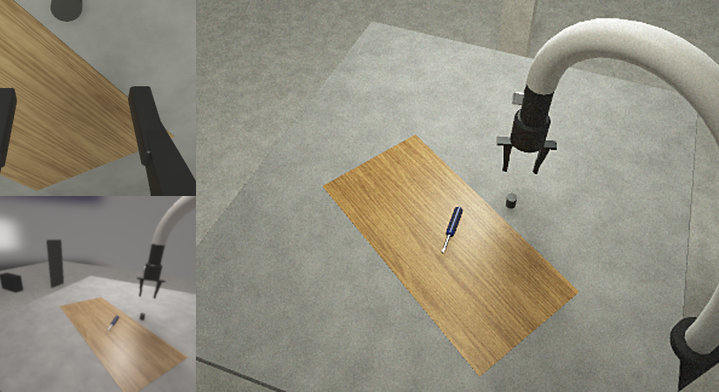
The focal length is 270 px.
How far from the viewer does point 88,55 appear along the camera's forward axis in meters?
0.252

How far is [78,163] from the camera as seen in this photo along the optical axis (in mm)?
407

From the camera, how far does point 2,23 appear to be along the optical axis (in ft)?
0.715

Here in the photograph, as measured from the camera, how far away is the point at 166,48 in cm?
24.9

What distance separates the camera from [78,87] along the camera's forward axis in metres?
0.283
